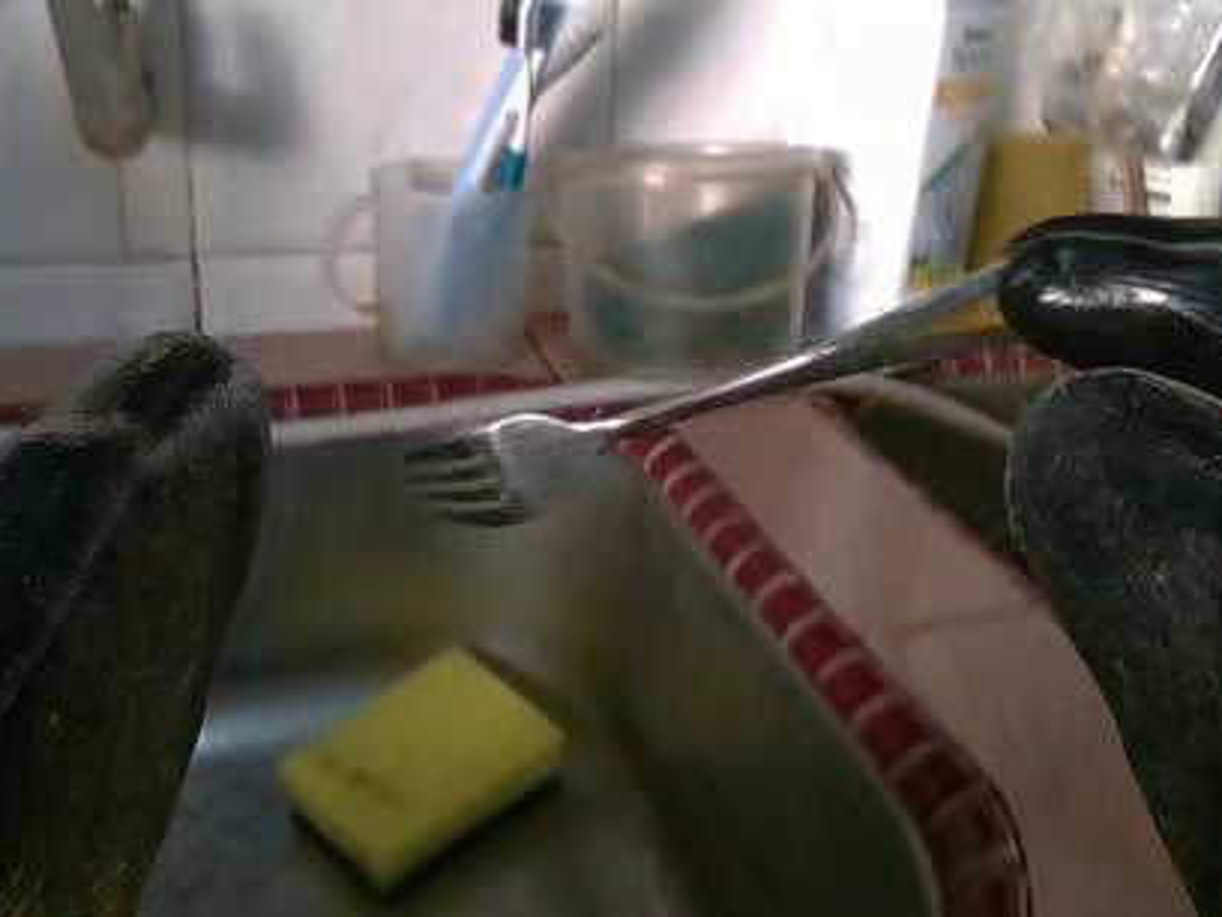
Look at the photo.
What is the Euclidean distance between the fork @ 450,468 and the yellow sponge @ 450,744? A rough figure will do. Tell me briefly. Approximately 110 mm.
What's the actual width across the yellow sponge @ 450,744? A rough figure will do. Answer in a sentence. I'd say 93 mm.
